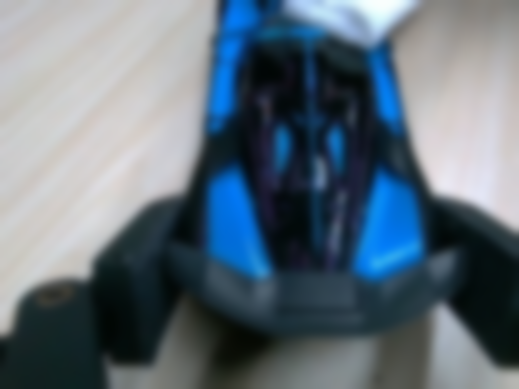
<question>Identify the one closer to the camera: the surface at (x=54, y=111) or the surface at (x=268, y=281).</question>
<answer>When the surface at (x=54, y=111) and the surface at (x=268, y=281) are compared by distance to the camera, the closer is the surface at (x=268, y=281).</answer>
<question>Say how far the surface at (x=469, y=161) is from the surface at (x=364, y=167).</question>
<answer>distance from the surface at (x=469, y=161) to the surface at (x=364, y=167) is roughly 70 mm</answer>
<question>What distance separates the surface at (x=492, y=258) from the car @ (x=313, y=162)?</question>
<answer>The direct distance between the surface at (x=492, y=258) and the car @ (x=313, y=162) works out to 41 mm.</answer>
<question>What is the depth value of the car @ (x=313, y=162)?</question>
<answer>The car @ (x=313, y=162) is at a depth of 82 mm.</answer>
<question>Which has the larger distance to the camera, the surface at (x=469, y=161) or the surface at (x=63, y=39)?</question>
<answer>When the surface at (x=469, y=161) and the surface at (x=63, y=39) are compared by camera distance, the farther is the surface at (x=63, y=39).</answer>
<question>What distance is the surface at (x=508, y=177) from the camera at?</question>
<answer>From the viewpoint of this photo, the surface at (x=508, y=177) is 123 mm away.</answer>
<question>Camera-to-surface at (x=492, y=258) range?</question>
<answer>From the viewpoint of this photo, the surface at (x=492, y=258) is 65 mm away.</answer>
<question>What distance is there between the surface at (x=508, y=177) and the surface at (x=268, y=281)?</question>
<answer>A string stretched from the surface at (x=508, y=177) to the surface at (x=268, y=281) would measure 107 mm.</answer>
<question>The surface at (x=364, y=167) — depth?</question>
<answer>The surface at (x=364, y=167) appears at a camera distance of 83 mm.</answer>
